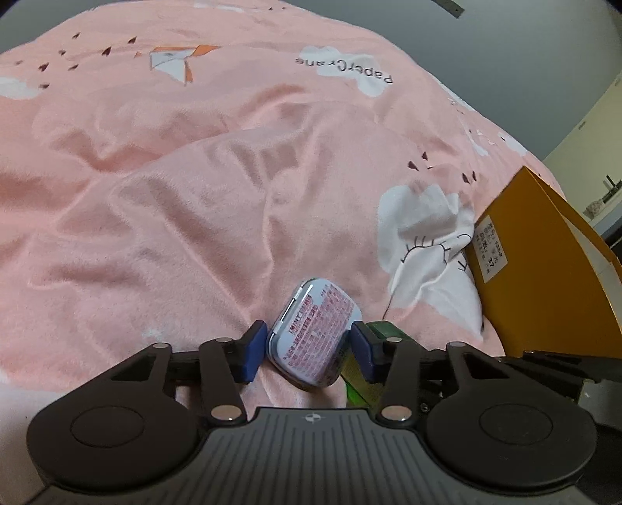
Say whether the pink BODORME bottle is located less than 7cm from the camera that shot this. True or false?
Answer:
I can't see the pink BODORME bottle here.
the depth at the quilt located at (194,194)?
Answer:
14.6cm
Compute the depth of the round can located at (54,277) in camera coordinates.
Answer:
I'd need a view that shows the round can, and this one doesn't.
At what distance from the camera does the tin appear?
Answer:
14.1cm
How do the surface at (324,145) and the surface at (193,222) compare, which is closer to the camera?
Answer:
the surface at (193,222)
